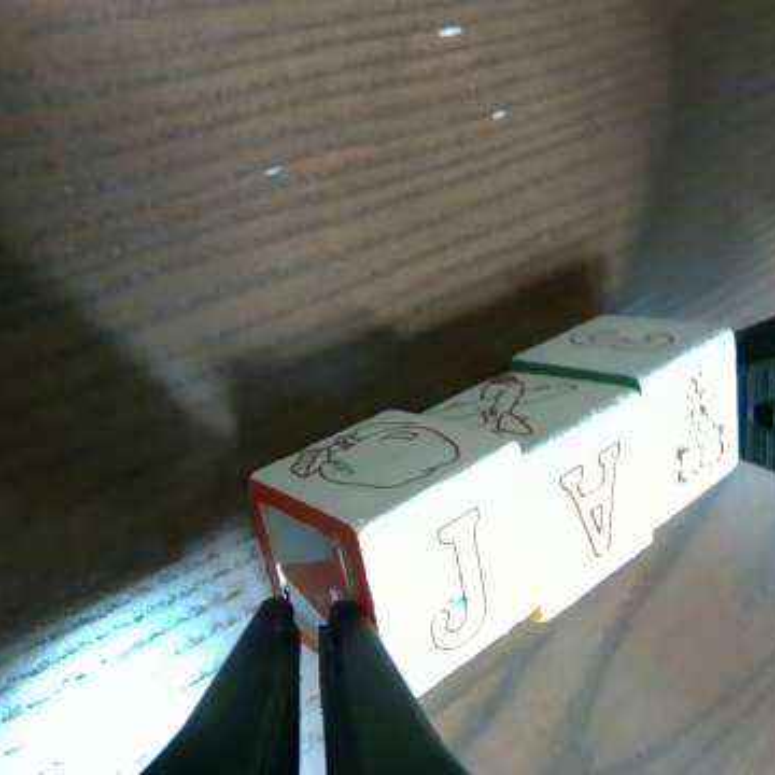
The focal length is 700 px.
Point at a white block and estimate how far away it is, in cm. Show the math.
Location: (575, 423)
Edges: (518, 375), (619, 567)
Size in the image = √((619 - 518)² + (567 - 375)²) = 217 px
Physical size ≈ 3.7 cm
Depth = focal length · physical size / size in the image = 700 · 3.7 / 217 = 11.9 cm
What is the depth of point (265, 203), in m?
0.106
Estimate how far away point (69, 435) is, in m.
0.094
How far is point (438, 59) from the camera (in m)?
0.120
